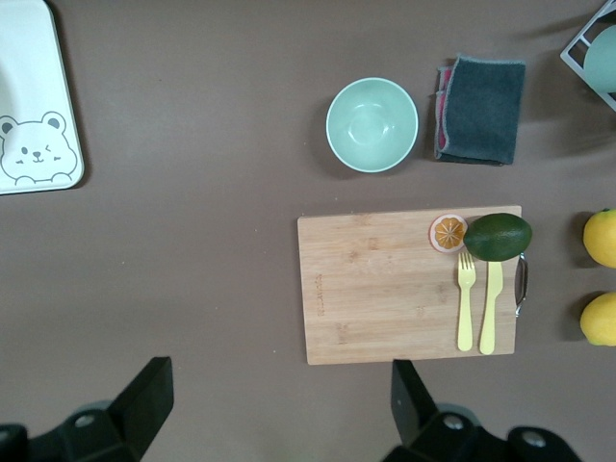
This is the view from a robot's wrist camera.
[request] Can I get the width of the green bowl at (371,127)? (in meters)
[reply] 0.119m
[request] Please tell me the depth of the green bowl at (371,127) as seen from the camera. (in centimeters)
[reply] 52.4cm
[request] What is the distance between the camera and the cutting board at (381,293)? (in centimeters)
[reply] 57.1cm
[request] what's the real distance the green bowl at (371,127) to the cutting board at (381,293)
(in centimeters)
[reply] 24.6cm
